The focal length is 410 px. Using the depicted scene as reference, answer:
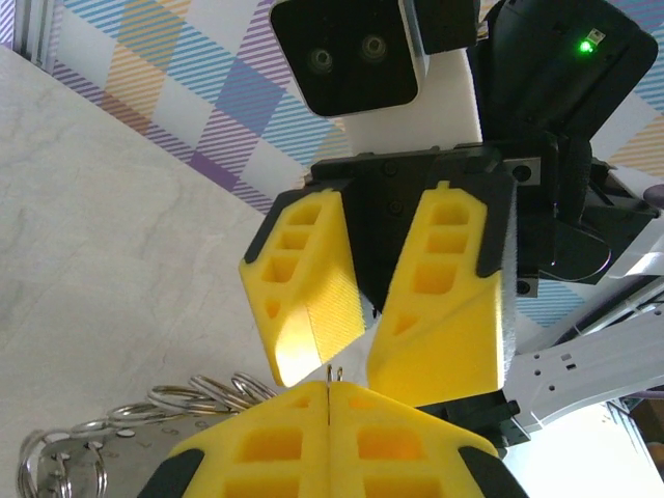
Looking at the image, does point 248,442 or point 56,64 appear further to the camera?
point 56,64

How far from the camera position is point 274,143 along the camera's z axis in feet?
2.18

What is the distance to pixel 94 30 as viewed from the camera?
2.058 ft

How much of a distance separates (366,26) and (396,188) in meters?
0.05

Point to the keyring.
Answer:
(197,397)

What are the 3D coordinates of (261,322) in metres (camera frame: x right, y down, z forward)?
(-0.017, 0.019, 0.108)

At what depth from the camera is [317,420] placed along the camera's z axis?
0.07 m

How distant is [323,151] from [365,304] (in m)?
0.53

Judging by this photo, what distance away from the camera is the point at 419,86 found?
131 millimetres

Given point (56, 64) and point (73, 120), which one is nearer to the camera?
point (73, 120)

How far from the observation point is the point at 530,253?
14.9 centimetres

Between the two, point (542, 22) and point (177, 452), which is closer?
point (177, 452)

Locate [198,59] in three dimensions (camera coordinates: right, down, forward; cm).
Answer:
(-19.5, -29.2, 61.9)

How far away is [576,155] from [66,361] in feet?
1.34

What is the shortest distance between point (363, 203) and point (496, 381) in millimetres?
80

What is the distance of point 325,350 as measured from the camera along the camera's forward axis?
0.13 metres

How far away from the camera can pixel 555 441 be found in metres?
0.64

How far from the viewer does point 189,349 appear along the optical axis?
0.42 metres
